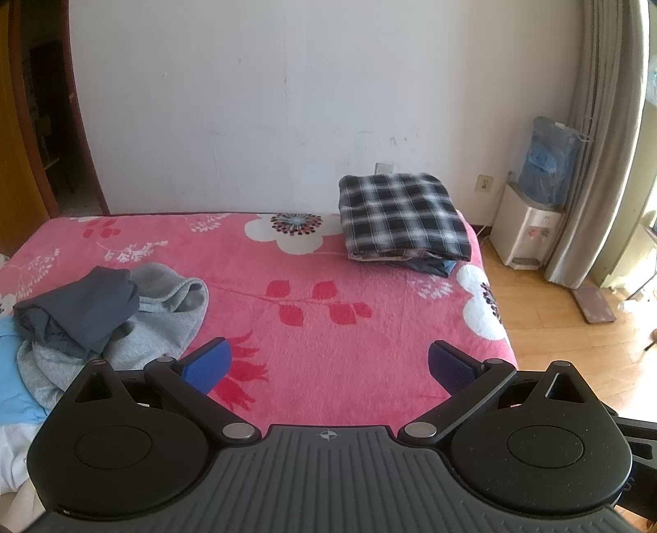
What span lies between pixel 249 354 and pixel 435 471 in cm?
42.3

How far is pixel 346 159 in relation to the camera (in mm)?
1280

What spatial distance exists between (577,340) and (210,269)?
1.373m

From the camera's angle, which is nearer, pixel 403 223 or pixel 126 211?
pixel 403 223

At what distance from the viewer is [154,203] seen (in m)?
1.507

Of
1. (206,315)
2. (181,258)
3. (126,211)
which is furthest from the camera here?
(126,211)

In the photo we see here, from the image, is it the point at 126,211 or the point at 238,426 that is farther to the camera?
the point at 126,211

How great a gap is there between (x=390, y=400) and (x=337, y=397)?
0.071 m

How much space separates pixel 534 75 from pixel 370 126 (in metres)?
0.778

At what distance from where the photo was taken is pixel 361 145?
1.229 m

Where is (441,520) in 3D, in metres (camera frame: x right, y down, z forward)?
(0.018, 0.041, 0.034)

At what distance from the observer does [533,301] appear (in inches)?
44.23

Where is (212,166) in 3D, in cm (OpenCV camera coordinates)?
(-54.6, -47.9, 134.1)

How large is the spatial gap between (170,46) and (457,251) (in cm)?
136.4

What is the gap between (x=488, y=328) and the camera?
0.457 m

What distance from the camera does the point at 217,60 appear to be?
100.3 cm

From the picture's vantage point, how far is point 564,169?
0.939m

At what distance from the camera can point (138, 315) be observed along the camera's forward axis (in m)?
0.375

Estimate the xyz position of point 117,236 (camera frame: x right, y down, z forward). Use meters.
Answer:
(-0.530, -0.078, 0.649)

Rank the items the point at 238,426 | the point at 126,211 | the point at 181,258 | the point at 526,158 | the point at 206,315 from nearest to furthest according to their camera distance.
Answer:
the point at 238,426
the point at 206,315
the point at 181,258
the point at 526,158
the point at 126,211

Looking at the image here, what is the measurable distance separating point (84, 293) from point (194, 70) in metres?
1.153

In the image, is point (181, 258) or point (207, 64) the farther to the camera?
point (207, 64)

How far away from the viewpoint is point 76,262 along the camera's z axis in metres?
0.565
